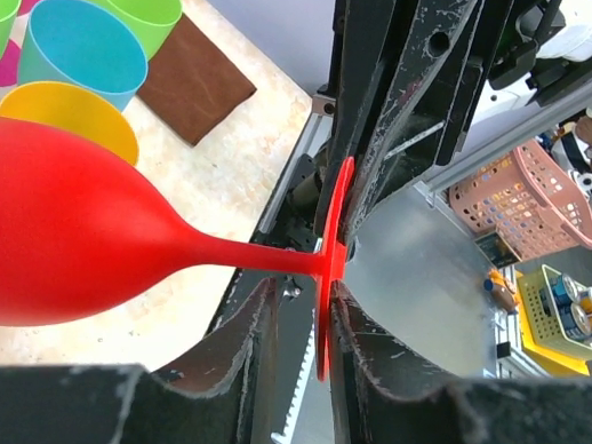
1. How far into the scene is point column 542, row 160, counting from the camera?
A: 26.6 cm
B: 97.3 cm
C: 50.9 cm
B
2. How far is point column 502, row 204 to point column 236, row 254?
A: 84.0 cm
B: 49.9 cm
A
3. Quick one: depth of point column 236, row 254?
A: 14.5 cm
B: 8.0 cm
A
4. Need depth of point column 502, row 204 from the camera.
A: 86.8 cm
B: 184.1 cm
A
